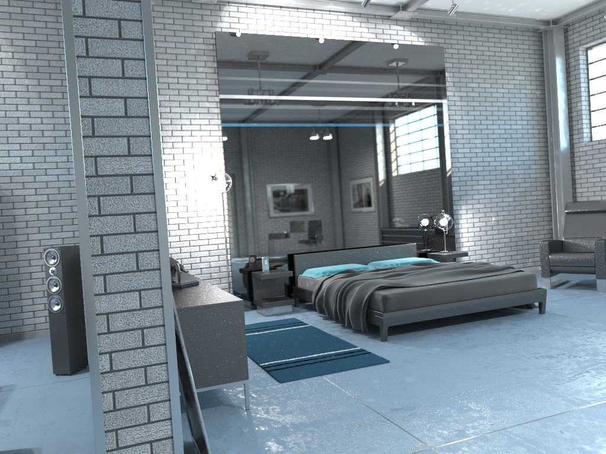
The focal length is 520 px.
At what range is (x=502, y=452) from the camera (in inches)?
97.4

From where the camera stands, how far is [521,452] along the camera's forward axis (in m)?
2.46

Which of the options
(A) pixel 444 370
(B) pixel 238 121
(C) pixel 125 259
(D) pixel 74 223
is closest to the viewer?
(C) pixel 125 259

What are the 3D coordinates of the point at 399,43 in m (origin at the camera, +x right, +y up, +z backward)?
(1.40, 2.66, -7.61)

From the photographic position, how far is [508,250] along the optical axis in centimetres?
835

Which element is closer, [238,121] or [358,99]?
[238,121]

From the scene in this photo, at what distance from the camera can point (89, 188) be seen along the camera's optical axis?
190 cm

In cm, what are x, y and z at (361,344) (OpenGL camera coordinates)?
(52, -104, -461)

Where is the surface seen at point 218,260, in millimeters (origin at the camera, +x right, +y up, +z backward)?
(-1072, -429, -6623)

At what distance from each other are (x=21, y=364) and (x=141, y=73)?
3.81 meters

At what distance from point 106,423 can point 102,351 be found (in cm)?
27

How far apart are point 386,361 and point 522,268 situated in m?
5.27

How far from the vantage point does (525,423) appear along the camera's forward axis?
9.11 feet

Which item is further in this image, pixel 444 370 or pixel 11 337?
pixel 11 337

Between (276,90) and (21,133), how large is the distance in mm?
3022

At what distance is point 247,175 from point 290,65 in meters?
1.56

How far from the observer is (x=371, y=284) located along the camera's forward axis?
503 cm

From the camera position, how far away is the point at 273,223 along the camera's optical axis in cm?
673

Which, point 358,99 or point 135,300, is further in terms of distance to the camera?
point 358,99

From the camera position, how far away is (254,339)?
16.6ft

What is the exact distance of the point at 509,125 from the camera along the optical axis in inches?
329

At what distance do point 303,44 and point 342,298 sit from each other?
11.7ft

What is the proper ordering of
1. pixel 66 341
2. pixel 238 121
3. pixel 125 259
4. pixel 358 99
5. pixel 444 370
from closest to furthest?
1. pixel 125 259
2. pixel 444 370
3. pixel 66 341
4. pixel 238 121
5. pixel 358 99
